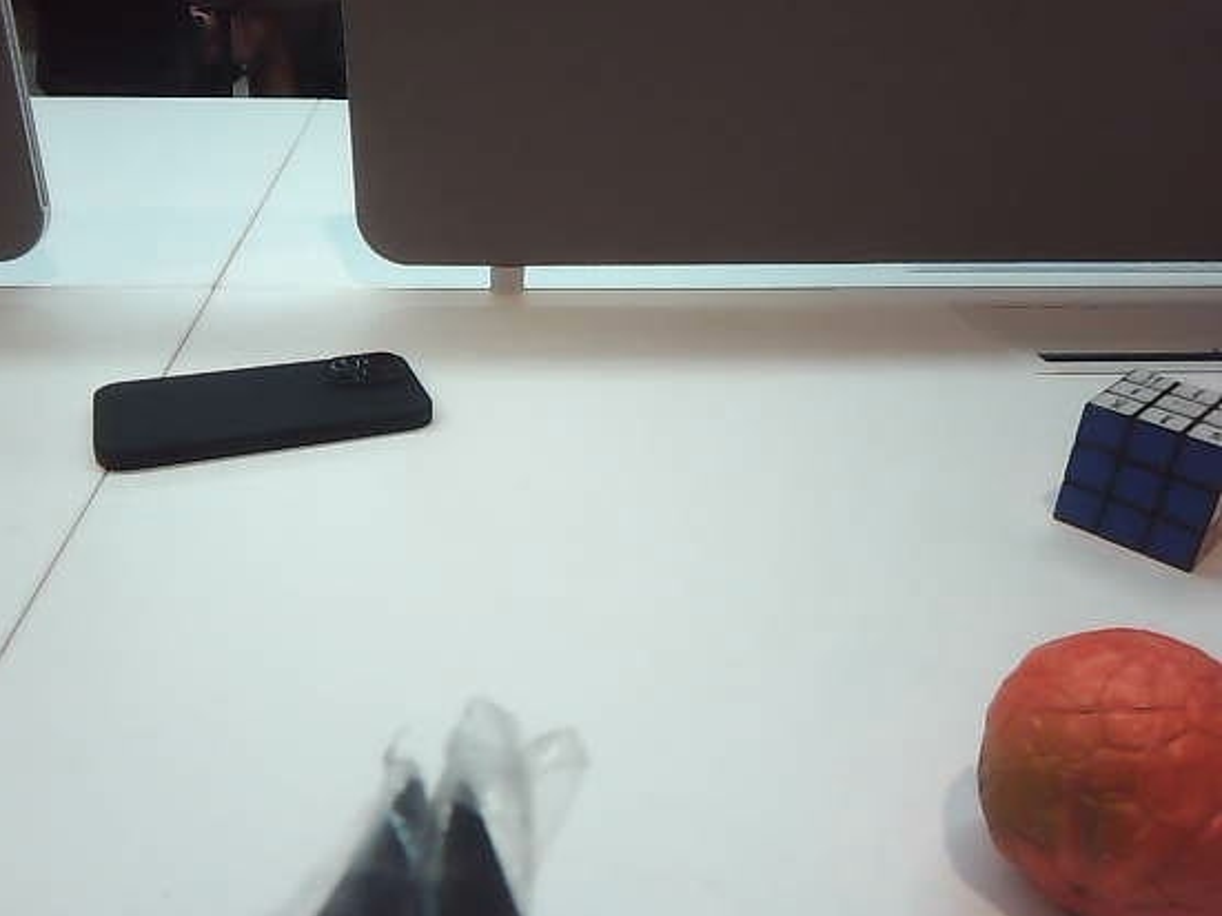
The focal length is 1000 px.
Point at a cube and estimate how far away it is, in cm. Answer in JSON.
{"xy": [1145, 464], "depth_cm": 41.8}
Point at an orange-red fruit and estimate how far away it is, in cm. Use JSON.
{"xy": [1110, 781], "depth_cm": 23.9}
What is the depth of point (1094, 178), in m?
0.69
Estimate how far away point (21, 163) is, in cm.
62.7
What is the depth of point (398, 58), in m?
0.61
